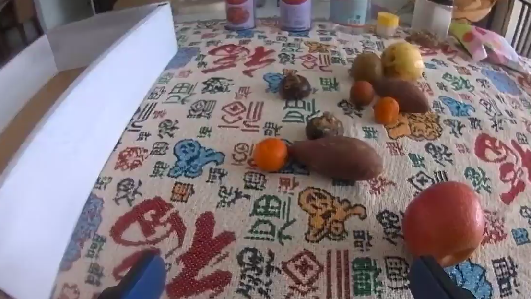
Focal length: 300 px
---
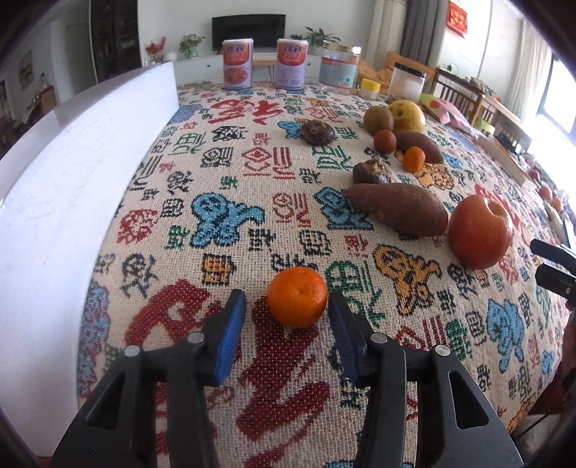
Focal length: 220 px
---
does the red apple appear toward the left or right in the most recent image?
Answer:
right
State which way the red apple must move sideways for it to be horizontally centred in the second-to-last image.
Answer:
left
